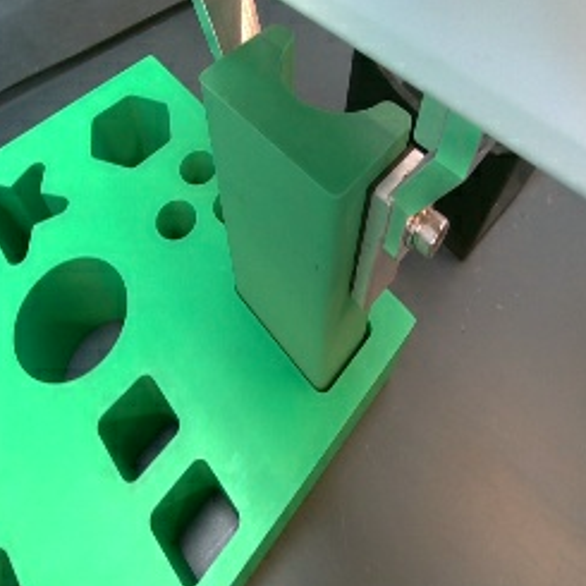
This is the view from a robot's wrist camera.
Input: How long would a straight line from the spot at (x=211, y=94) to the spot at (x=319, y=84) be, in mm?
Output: 240 mm
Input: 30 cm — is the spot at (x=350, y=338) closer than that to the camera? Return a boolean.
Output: true
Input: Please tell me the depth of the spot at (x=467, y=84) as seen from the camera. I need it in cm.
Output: 6.7 cm
